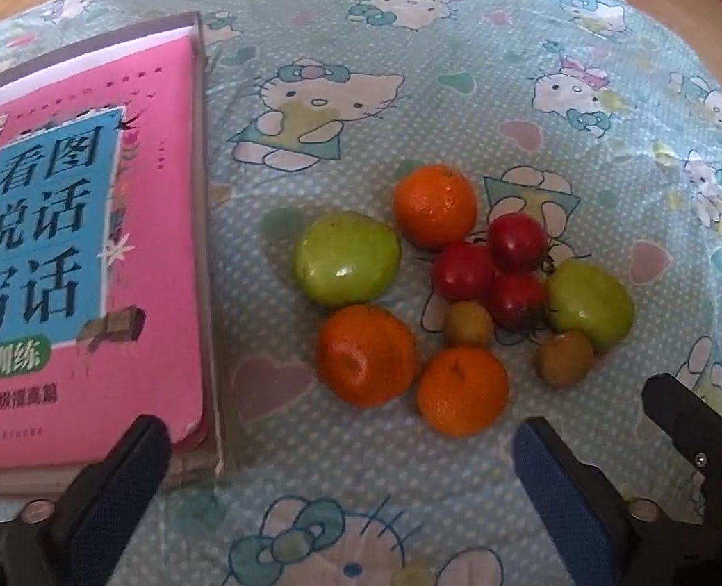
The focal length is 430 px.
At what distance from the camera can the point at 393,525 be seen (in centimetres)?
15.5

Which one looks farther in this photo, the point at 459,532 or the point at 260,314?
the point at 260,314

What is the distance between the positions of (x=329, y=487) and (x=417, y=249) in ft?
0.400

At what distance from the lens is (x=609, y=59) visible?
33.3 cm

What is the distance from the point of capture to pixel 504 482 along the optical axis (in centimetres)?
16.4

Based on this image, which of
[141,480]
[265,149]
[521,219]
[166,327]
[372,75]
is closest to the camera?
[141,480]

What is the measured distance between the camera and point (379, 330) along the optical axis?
0.167 metres

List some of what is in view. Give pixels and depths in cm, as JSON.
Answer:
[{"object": "light-blue cat-print sheet", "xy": [493, 53], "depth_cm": 30.8}]

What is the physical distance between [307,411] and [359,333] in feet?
0.138

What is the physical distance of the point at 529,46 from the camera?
318mm

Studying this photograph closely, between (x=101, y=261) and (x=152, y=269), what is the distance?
0.102ft

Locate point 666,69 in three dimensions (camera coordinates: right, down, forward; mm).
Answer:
(355, -258, 351)

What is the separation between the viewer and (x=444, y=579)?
146 mm

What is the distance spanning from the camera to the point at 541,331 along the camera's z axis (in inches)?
7.98

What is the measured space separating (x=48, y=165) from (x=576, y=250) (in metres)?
0.329

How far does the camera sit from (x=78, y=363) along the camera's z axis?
0.164 meters

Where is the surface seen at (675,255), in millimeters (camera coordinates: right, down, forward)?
(205, -25, 224)

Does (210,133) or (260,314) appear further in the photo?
(210,133)
